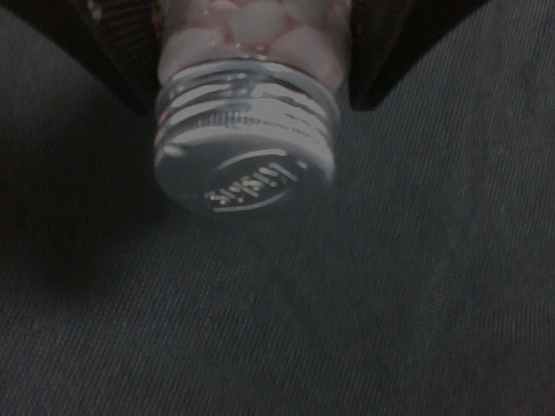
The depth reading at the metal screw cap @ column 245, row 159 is 8.5 centimetres.
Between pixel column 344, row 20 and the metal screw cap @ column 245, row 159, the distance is 4.0 centimetres.
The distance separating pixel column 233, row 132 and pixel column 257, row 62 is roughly 1.6 centimetres.
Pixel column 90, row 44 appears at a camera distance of 8.1 centimetres.
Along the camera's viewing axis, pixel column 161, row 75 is 9.4 centimetres out.
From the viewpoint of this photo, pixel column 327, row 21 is 9.0 centimetres away.
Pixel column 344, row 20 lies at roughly 9.5 centimetres from the camera.
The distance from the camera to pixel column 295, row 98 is 8.4 centimetres.
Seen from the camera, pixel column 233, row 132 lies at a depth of 8.0 centimetres.
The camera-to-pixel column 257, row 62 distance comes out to 8.4 centimetres.
